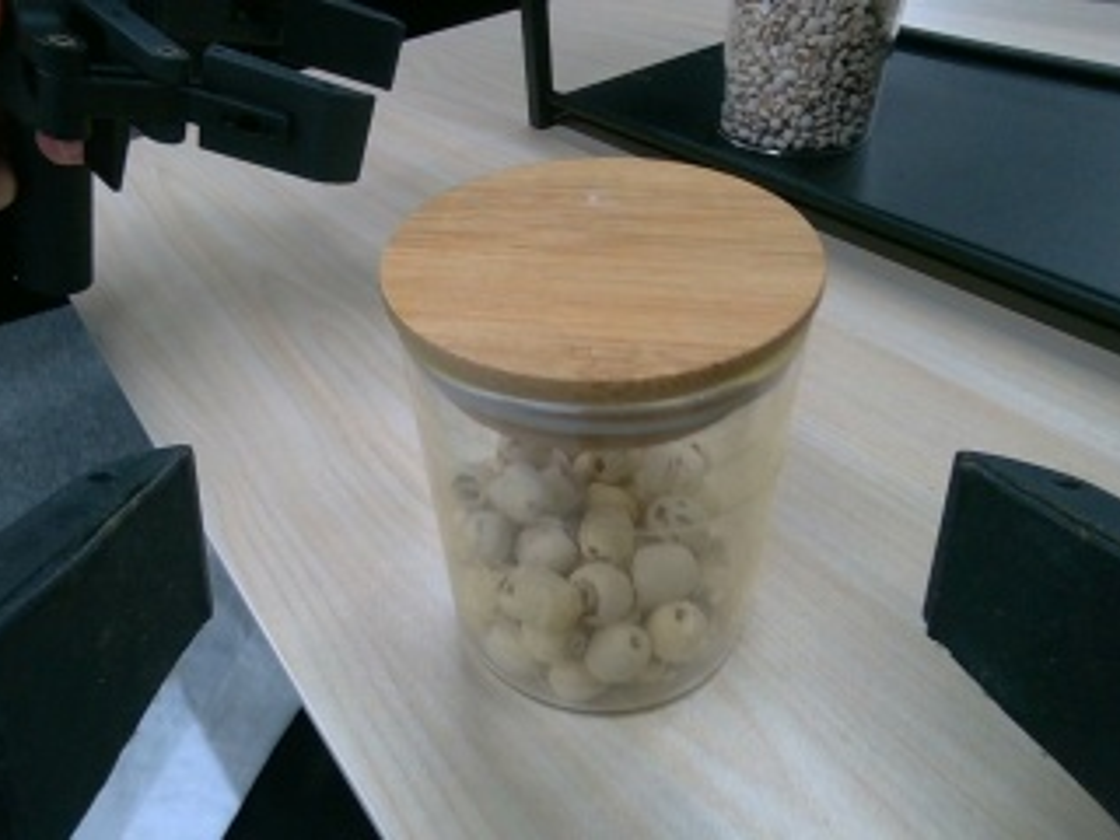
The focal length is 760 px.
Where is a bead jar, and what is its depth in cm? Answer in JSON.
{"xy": [603, 281], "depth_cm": 12.1}
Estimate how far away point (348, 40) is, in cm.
28.1
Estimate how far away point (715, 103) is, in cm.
38.4
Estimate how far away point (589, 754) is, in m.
0.15
